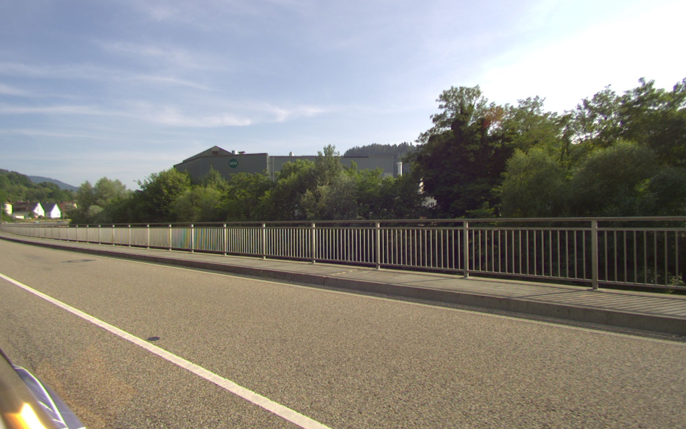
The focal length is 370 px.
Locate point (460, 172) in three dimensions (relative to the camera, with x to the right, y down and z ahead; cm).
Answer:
(1161, -403, 3661)

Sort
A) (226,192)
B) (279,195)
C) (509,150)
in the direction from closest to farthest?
(509,150)
(279,195)
(226,192)

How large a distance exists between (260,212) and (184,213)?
18.9 m

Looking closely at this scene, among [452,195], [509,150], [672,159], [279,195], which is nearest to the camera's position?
[672,159]

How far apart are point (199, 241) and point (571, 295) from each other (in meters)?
27.6

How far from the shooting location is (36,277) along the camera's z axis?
33.4ft

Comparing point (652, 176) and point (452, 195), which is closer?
point (652, 176)

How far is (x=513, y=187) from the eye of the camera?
29.5m

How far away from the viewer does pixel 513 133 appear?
123ft

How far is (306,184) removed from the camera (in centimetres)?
4088

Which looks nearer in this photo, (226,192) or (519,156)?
(519,156)

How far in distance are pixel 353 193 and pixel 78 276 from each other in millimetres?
29188

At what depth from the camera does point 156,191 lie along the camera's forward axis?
239ft

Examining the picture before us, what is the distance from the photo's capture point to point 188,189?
6618 centimetres

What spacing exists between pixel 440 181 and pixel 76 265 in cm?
3046

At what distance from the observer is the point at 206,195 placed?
60449mm

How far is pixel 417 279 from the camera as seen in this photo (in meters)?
34.5

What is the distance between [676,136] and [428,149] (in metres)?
19.1

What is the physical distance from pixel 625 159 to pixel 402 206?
17.3 metres

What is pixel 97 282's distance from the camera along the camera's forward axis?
364 inches

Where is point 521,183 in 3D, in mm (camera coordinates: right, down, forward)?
(13911, -2378, 28891)

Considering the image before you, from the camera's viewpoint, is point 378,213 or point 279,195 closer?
point 378,213

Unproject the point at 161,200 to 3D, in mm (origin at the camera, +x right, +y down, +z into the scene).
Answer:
(-34752, -2640, 70785)
